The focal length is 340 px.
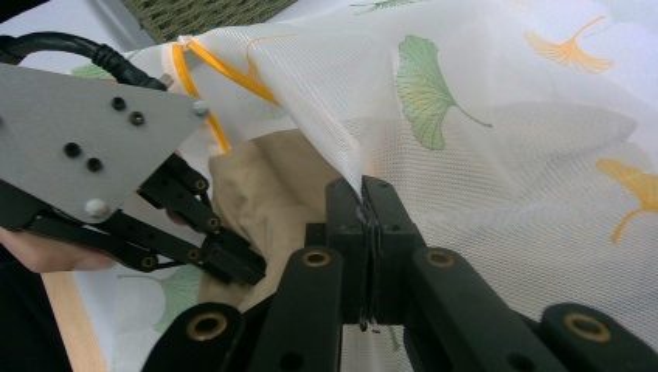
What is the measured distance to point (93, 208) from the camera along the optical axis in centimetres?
11.5

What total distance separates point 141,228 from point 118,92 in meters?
0.073

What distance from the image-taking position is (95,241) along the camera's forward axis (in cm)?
15.0

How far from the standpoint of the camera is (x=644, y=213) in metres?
0.213

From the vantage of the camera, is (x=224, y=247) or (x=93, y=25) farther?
(x=93, y=25)

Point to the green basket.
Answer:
(210, 11)

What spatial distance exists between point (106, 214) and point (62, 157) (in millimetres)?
23

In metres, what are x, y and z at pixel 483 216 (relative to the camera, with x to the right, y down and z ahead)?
(0.101, 0.020, 0.219)

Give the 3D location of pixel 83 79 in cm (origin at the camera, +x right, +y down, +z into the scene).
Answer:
(-8.3, -3.6, 11.3)

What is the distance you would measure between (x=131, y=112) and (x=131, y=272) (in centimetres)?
14.9

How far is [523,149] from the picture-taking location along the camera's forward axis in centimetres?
23.8

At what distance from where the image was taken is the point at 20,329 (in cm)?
25.8

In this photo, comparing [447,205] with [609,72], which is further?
[609,72]

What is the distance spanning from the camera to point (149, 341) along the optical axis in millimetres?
209

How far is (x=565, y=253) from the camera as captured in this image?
209mm

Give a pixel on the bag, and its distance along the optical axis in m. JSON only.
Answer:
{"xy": [503, 155], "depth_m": 0.237}

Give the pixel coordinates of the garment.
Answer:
(266, 192)

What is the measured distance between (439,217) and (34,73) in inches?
8.07

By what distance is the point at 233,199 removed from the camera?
204mm

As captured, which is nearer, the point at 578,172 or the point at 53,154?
the point at 53,154
